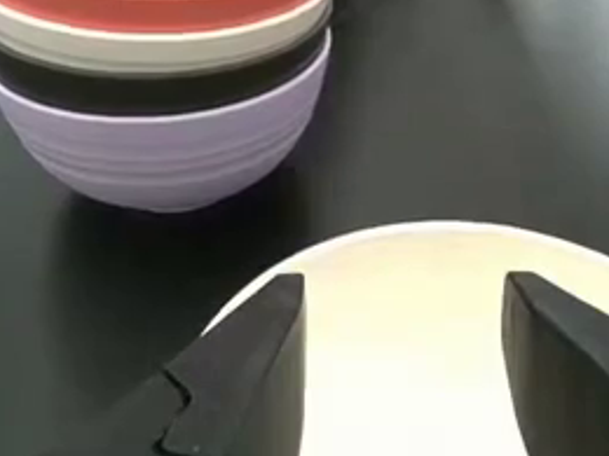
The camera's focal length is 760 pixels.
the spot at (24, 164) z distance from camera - 15.4 inches
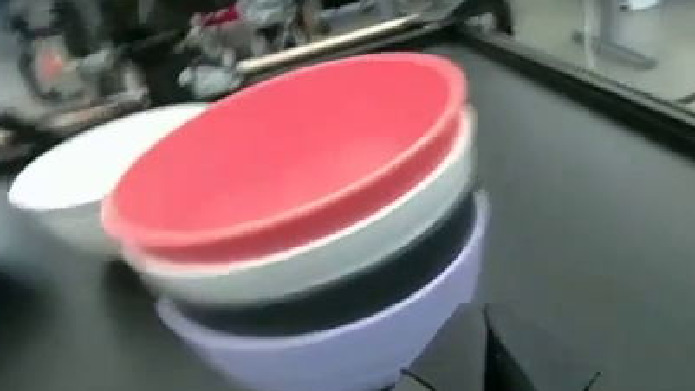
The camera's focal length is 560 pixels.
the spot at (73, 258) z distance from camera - 16.8 inches
